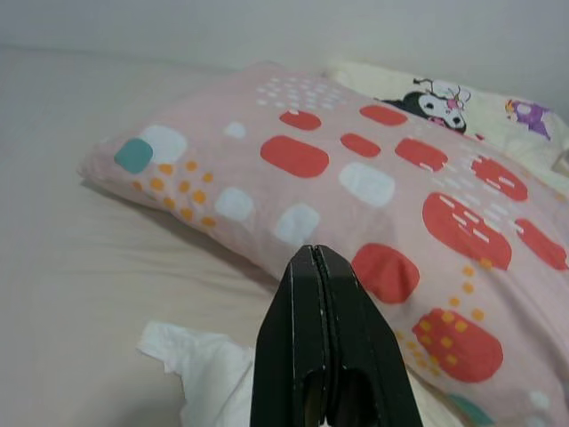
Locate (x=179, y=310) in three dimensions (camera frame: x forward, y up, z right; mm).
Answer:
(398, -110, -117)

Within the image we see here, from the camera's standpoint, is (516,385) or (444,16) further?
(444,16)

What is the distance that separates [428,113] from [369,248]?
55.3 cm

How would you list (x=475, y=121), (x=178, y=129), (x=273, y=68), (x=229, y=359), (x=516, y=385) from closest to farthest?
(x=516, y=385) → (x=229, y=359) → (x=178, y=129) → (x=273, y=68) → (x=475, y=121)

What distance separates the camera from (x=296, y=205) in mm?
360

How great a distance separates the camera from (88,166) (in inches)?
17.83

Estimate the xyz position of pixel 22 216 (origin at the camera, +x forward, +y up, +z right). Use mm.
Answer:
(458, -8, -334)

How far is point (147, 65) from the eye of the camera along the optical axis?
803 mm

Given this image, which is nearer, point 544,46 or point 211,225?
point 211,225

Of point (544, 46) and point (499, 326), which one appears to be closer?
point (499, 326)

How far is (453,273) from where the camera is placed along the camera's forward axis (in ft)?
1.035

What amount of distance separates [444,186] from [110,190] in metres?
0.398

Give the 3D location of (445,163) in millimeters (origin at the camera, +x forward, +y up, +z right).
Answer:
(408, 52, 177)

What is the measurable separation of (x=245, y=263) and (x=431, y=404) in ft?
0.805

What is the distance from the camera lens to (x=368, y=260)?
1.084 feet

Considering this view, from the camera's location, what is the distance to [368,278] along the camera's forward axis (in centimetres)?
33.0

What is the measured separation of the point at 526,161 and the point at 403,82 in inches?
12.09

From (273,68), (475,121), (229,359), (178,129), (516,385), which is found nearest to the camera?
(516,385)

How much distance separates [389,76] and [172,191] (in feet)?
2.090

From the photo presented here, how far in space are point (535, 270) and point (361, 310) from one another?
32.8 centimetres

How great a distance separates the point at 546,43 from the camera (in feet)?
2.756

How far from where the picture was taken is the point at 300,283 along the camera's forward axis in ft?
0.277

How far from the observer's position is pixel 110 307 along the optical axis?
0.390 m
